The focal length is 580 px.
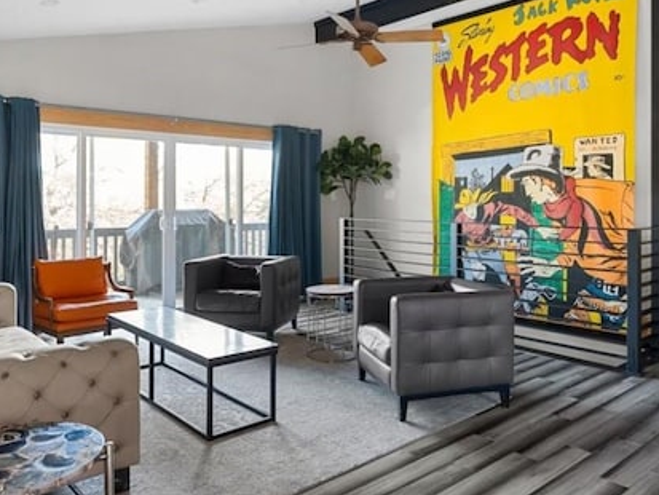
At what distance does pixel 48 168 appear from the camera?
5.63 meters

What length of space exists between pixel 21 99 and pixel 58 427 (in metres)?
4.20

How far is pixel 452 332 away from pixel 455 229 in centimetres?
258

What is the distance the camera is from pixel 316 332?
547 cm

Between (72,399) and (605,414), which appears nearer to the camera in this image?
(72,399)

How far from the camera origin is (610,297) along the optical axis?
16.8 feet

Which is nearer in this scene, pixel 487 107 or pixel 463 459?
pixel 463 459

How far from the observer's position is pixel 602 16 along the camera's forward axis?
5091mm

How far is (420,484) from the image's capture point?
2601 mm

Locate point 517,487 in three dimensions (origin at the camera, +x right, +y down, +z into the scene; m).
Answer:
(0.82, 1.04, 2.56)

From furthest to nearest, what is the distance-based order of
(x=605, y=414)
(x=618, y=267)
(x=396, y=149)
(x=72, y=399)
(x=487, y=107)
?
(x=396, y=149) > (x=487, y=107) > (x=618, y=267) > (x=605, y=414) > (x=72, y=399)

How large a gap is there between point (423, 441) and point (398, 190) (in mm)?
4602

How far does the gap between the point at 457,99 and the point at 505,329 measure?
3704 mm

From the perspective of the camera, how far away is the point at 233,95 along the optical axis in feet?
22.0

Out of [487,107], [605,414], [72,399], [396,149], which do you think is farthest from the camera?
[396,149]

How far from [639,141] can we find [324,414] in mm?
3627

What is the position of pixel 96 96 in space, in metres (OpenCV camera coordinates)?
(-2.28, -1.48, 5.72)

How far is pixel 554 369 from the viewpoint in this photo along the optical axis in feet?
14.1

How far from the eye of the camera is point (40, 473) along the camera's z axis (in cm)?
158

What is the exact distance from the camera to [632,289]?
4.11 metres

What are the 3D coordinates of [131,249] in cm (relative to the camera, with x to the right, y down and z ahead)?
(-212, 2, 632)

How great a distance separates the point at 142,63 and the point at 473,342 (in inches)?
178

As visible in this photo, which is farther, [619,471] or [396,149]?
[396,149]
